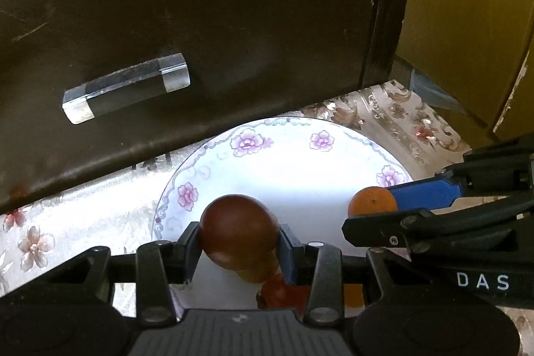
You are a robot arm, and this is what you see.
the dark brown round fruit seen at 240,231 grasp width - 3.7 centimeters
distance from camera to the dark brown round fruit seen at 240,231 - 12.8 centimeters
